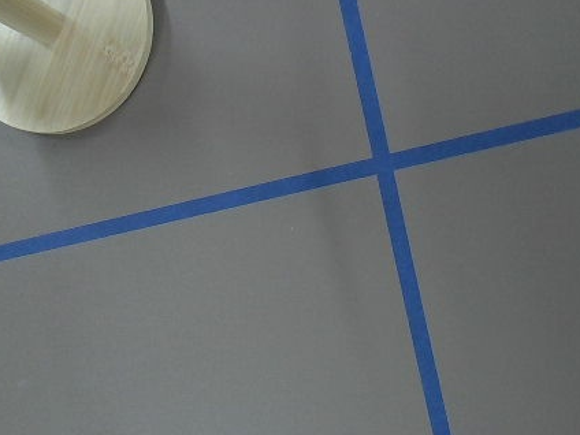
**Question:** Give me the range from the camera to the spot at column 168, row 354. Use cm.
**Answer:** The spot at column 168, row 354 sits about 39.0 cm away.

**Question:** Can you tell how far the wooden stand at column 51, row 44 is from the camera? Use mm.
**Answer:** The depth is 390 mm.

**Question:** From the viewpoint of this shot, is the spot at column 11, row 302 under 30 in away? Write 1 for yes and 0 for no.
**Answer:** 1

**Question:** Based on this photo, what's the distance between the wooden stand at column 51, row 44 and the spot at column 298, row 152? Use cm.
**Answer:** Roughly 16.1 cm.

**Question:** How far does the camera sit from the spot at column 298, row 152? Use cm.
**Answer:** Approximately 37.7 cm.

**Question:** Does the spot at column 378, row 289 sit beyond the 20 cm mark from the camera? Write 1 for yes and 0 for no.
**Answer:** 1

